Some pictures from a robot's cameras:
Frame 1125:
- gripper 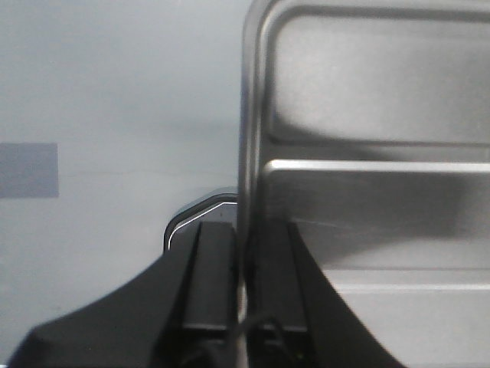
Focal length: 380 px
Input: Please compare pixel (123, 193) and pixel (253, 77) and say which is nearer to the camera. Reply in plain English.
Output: That would be pixel (253, 77).
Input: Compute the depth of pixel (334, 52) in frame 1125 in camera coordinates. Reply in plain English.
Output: Approximately 0.114 metres.
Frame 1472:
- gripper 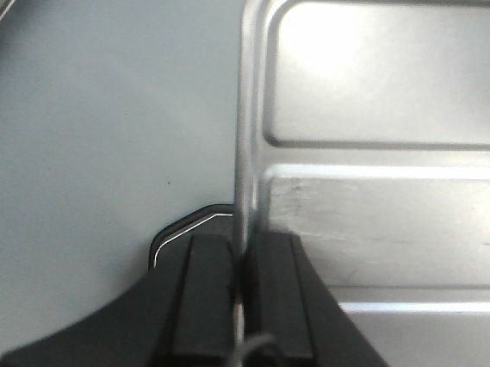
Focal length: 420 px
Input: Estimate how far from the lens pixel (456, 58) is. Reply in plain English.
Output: Estimated at 0.116 metres.
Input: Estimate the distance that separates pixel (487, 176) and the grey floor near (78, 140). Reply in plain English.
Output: It's about 0.929 metres.
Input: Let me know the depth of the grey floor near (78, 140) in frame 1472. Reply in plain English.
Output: It's roughly 0.936 metres from the lens.
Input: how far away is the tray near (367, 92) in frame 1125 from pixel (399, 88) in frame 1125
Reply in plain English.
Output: Approximately 0.010 metres.
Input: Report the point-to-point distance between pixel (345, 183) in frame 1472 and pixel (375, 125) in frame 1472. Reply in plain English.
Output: 0.018 metres or so.
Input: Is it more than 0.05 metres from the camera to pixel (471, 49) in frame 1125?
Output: yep
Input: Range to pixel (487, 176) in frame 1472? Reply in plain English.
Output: Its depth is about 0.121 metres.
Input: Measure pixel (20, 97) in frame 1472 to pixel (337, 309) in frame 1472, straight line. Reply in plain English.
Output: About 1.012 metres, straight-line.
